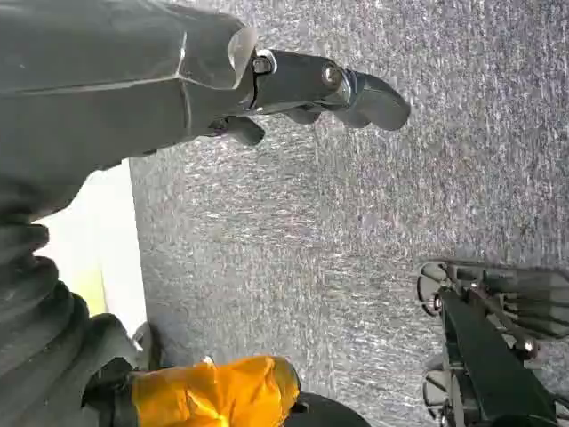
The distance from the camera to the point at 407,341 exceeds that to the point at 456,71 by 0.131 meters.
The depth at the point at 343,371 is 0.904 meters.
The point at 176,237 sits 1.355 meters from the camera.
The real-world distance between the point at 150,191 and the point at 176,237 is approximately 0.217 meters.
The point at 395,51 appears at a camera distance of 0.720 meters.
Measured from the camera, the point at 248,183 is 1.060 meters away.
